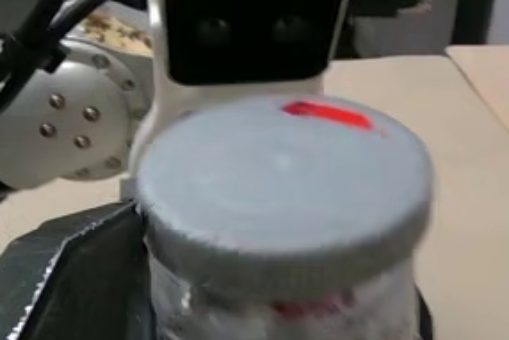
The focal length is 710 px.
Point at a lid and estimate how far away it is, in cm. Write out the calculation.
Location: (278, 198)
Endpoints: (139, 197), (431, 197)
Apparent size = 431 - 139 = 292 px
True size ~ 4.1 cm
Depth = focal length * true size / apparent size = 710 * 4.1 / 292 = 10.0 cm
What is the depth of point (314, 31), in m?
0.17
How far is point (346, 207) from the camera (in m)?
0.09
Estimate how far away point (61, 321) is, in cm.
6.9
